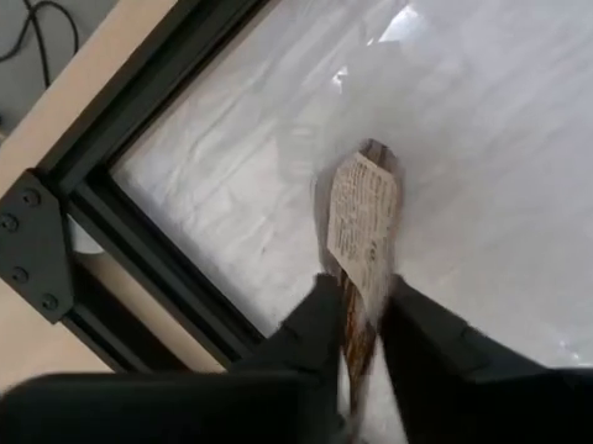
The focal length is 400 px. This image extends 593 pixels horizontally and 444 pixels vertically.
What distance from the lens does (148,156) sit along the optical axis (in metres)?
0.206

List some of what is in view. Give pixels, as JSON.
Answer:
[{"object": "crinkly packet", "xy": [363, 234]}]

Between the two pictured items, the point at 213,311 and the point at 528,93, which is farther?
the point at 213,311

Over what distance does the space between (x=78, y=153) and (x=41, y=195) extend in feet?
0.093

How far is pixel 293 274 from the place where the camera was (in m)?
0.213

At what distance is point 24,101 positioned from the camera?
3.848 ft

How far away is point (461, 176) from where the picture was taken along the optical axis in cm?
18.1

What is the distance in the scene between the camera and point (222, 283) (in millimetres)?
222

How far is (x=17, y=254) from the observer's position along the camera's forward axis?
21.1 cm

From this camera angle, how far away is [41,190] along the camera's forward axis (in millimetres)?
198

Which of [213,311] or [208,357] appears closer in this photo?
[213,311]

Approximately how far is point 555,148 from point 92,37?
8.59 inches

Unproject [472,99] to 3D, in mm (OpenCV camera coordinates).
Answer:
(77, -54, 170)

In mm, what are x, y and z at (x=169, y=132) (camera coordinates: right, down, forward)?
(-62, -44, 200)

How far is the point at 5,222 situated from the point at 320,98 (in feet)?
0.549

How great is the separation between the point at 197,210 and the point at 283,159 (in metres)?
0.054

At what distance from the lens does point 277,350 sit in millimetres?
65

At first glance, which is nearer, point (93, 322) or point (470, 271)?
point (470, 271)
